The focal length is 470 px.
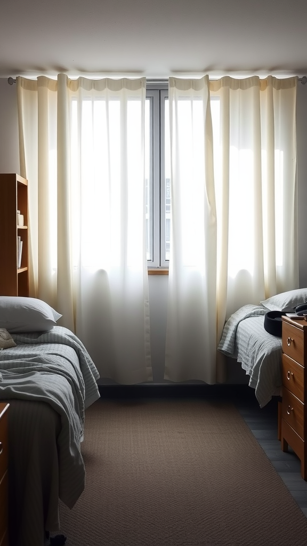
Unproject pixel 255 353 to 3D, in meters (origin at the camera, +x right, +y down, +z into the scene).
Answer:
(0.59, 0.46, 2.71)

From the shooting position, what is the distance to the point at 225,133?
3.50 meters

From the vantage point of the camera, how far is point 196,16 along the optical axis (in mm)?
2678

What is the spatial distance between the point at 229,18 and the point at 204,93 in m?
0.82

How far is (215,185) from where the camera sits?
3.57 metres

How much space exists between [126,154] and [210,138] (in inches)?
25.2

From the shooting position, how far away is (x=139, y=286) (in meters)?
3.56

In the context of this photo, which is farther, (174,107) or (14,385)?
(174,107)

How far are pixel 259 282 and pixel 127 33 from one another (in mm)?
1934

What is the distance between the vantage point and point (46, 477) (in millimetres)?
1516

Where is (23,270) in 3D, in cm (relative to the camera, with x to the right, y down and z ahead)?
(-95, -2, 340)

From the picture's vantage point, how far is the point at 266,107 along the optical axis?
3.55 m

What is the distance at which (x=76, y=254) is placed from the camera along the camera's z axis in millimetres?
3625

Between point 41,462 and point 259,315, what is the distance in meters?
2.10

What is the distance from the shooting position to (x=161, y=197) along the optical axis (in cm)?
373

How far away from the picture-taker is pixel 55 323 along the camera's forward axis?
2744 mm

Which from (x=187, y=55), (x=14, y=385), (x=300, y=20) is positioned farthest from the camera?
(x=187, y=55)

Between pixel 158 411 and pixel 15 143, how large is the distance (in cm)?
229

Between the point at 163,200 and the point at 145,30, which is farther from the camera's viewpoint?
the point at 163,200

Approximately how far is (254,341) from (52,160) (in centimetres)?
201

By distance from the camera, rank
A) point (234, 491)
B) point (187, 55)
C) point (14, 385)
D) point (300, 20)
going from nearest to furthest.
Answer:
point (14, 385) < point (234, 491) < point (300, 20) < point (187, 55)

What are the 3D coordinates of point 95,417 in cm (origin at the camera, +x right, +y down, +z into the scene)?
(-39, 98, 320)

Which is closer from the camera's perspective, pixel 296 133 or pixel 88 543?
pixel 88 543
